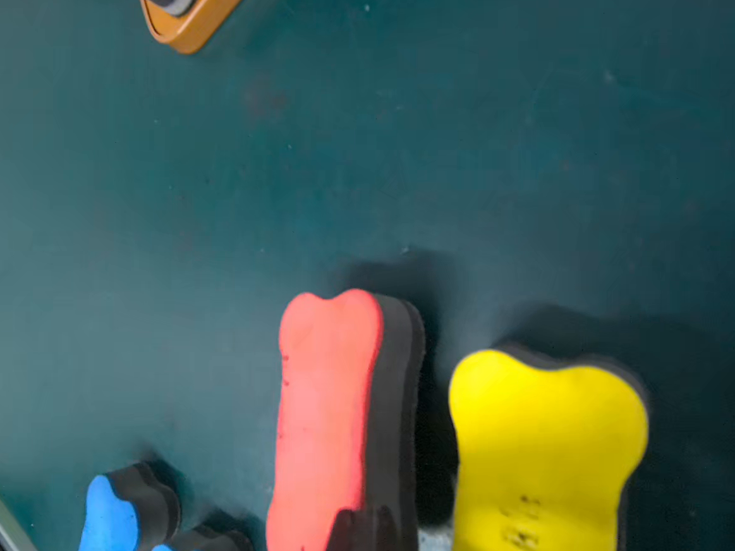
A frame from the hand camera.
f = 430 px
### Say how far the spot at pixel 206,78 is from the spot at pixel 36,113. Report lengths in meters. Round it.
0.16 m.

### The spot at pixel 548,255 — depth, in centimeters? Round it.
11 cm.

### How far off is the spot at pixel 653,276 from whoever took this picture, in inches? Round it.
4 in.

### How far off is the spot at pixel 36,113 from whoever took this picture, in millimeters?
251 mm.

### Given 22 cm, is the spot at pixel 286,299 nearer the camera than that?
Yes.

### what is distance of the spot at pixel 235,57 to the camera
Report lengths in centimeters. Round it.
17 cm.

